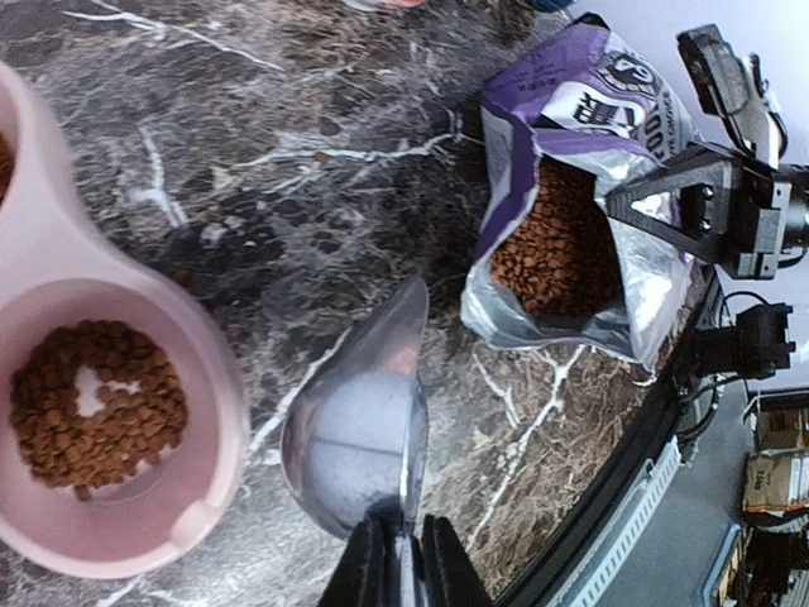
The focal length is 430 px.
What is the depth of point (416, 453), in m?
0.097
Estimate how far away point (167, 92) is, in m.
0.224
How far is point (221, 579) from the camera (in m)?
0.196
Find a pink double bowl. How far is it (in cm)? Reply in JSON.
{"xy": [63, 277], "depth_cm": 14.4}
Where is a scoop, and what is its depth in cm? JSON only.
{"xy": [355, 424], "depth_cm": 9.4}
